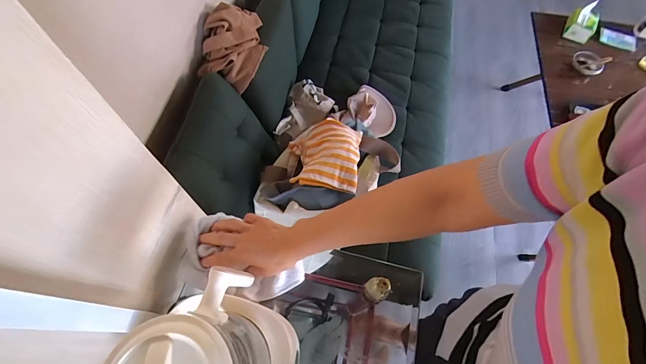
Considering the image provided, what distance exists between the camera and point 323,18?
52.97 inches

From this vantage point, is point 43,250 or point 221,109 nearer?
point 43,250

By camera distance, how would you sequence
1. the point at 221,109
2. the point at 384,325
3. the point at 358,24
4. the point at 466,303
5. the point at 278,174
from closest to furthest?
1. the point at 466,303
2. the point at 221,109
3. the point at 278,174
4. the point at 384,325
5. the point at 358,24

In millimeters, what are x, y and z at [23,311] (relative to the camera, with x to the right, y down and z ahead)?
(-248, 107, 257)

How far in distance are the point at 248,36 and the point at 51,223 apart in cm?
69.7

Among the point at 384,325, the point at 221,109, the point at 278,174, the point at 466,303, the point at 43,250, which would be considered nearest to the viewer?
the point at 43,250

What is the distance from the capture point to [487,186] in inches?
13.09

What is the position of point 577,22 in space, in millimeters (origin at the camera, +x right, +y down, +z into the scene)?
(1019, -636, 1238)

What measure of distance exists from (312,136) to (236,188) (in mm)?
254

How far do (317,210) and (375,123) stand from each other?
48.9cm

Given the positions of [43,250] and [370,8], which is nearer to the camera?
[43,250]

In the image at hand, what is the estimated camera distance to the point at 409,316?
1273mm

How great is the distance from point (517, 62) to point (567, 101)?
653 mm

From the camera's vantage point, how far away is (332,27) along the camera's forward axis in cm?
135.5

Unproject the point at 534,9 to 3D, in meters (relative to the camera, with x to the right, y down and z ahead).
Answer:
(1.481, -1.208, 2.166)

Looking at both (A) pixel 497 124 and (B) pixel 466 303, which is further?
(A) pixel 497 124

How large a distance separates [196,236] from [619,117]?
0.53 metres

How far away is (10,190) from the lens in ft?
0.84

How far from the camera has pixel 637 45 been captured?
49.60 inches

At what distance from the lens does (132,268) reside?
1.400 feet

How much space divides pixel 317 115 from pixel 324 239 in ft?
2.45

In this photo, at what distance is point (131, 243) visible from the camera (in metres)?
0.42

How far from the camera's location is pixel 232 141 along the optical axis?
822 millimetres
